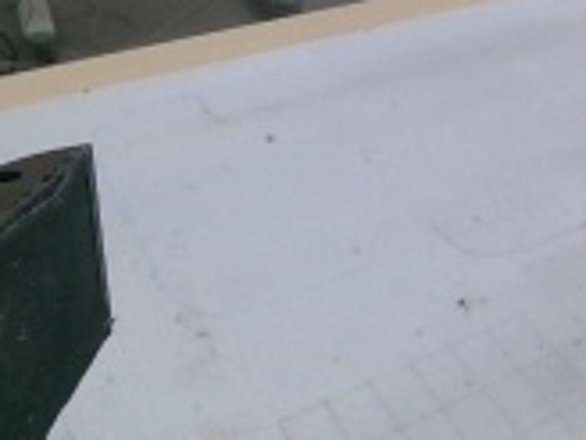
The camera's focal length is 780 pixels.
Between point (19,1) and point (209,212), which is further from where the shot was taken?
Answer:
Point (19,1)
Range to point (502,230)? A rough figure will do.
Answer:
39 cm
Please tell me the depth of point (391,366) as seen from the camera. A rough figure will do.
Answer:
32 cm
From point (226,255), how far is point (209,212)? A rough figure will do.
Answer:
3 cm
Give me the range from the camera to point (423,126). A rough figure will do.
Answer:
45 cm
Distance of point (112,212) from the lens? A rough figure will do.
Answer:
40 cm
